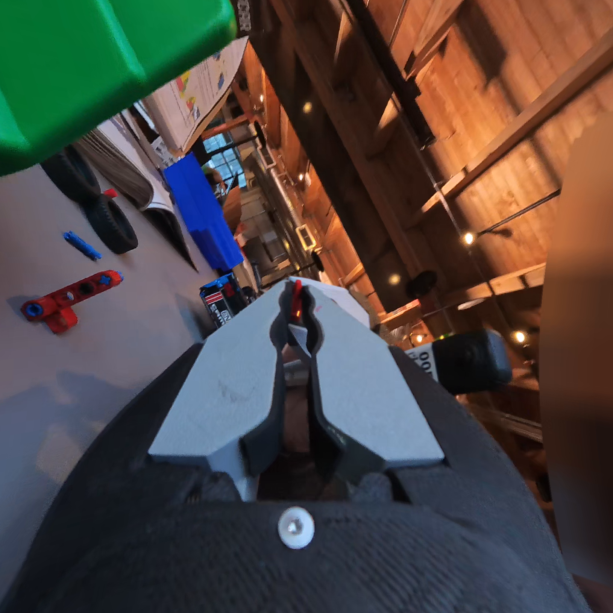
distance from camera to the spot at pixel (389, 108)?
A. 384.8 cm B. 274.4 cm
A
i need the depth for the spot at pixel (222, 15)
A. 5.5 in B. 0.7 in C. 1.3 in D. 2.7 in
D
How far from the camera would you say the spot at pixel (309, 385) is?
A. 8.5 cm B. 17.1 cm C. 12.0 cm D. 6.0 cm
A
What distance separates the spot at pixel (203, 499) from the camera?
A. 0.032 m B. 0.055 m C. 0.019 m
B
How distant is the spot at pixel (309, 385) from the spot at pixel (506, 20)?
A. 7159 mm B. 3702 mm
B
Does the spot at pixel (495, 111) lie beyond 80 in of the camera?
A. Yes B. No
A
